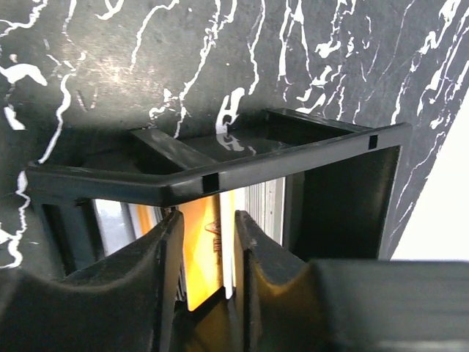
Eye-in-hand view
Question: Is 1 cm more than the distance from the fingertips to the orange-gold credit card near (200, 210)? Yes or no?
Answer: No

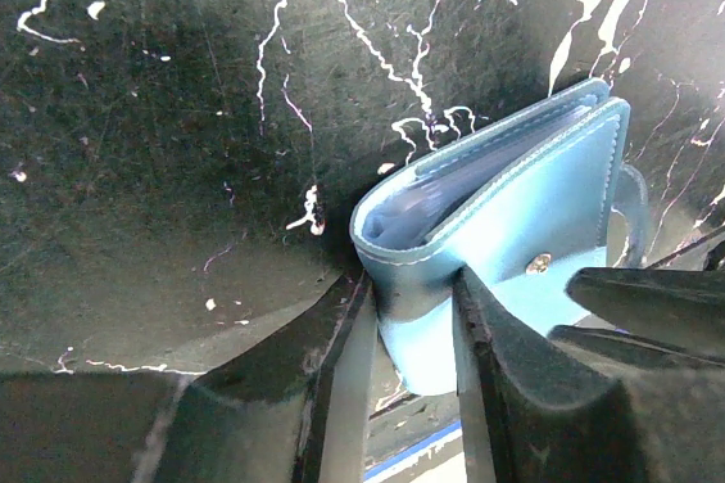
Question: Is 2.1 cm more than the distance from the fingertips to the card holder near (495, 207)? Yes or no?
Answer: No

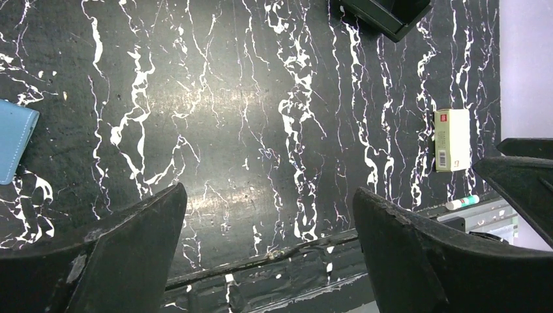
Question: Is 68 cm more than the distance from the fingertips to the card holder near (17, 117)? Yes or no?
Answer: Yes

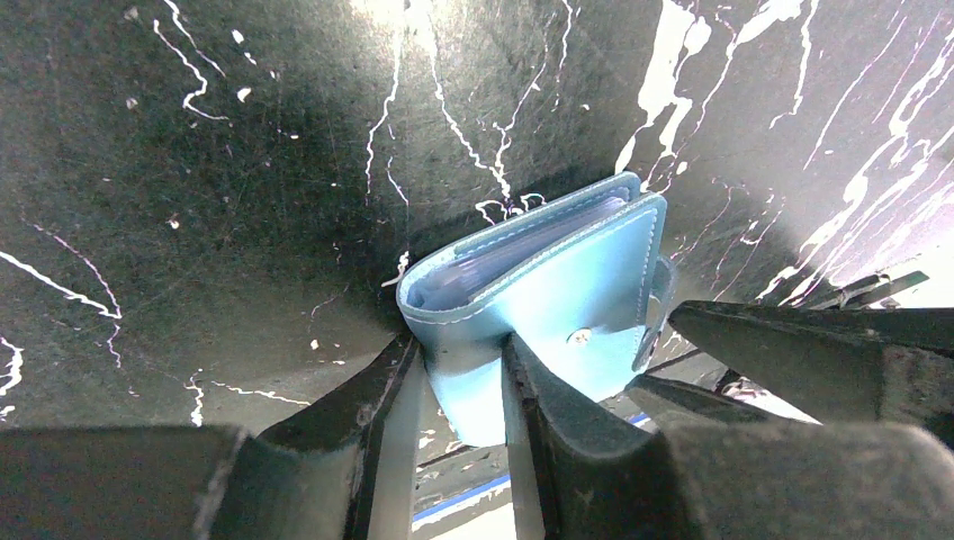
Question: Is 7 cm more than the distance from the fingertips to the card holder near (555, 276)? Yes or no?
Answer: Yes

